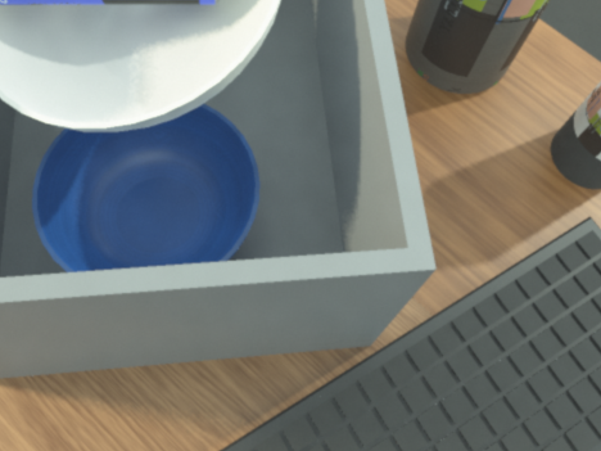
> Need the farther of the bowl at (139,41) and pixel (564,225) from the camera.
That's pixel (564,225).
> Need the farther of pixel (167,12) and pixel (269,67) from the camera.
That's pixel (269,67).
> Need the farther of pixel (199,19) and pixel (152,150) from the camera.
That's pixel (152,150).
